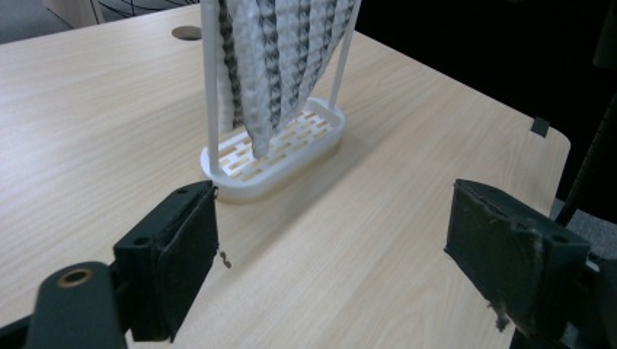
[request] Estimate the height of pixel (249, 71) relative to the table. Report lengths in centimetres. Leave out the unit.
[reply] 13.3
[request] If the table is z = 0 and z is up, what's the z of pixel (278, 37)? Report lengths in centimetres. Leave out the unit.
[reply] 14.4
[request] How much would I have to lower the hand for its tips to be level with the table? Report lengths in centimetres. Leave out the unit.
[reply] 14.2
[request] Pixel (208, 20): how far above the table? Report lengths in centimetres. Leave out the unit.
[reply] 15.2
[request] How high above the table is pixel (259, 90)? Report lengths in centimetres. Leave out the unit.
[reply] 12.1
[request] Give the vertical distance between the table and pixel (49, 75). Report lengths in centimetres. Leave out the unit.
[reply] 0.0
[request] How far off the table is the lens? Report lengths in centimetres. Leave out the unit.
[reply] 22.8
